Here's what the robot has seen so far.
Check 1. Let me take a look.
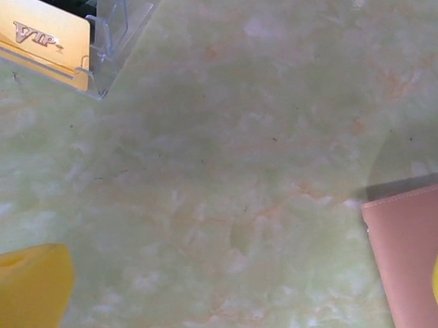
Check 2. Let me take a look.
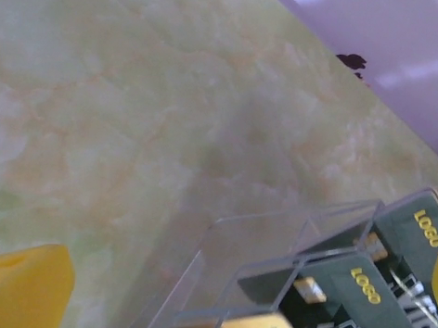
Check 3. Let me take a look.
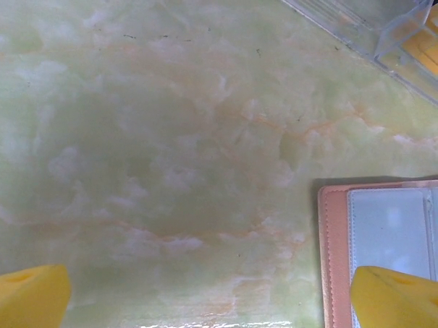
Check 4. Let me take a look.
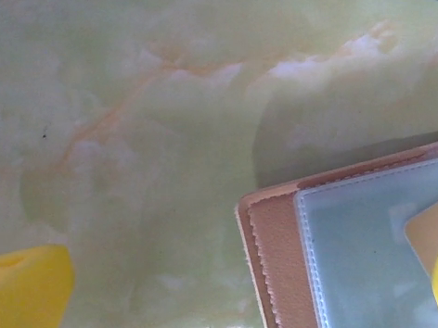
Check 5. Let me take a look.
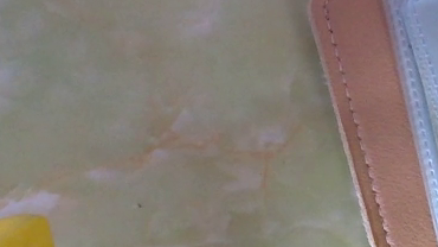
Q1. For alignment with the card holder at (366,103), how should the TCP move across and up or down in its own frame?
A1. Needs 0.019 m to the right and 0.014 m up to point at the card holder at (366,103).

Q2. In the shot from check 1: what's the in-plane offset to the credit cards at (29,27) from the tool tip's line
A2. 0.138 m to the left and 0.018 m up.

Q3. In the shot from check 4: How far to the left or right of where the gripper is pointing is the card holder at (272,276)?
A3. For the card holder at (272,276): 0.006 m to the right.

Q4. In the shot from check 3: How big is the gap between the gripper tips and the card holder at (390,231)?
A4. approx 0.121 m

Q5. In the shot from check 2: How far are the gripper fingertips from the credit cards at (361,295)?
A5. roughly 0.053 m

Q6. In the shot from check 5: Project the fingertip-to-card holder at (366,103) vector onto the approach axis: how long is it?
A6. 0.019 m forward.

